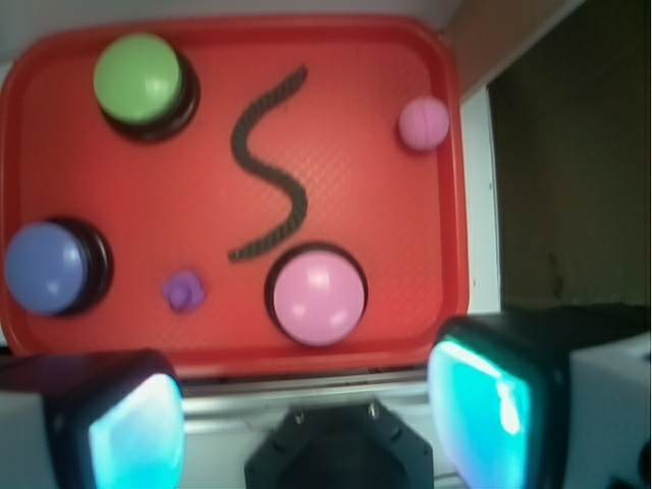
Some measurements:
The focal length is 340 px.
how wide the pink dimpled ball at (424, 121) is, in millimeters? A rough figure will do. around 40 mm
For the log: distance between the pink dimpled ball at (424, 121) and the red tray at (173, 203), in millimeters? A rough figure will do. around 215 mm
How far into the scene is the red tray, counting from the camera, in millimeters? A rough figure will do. around 281 mm
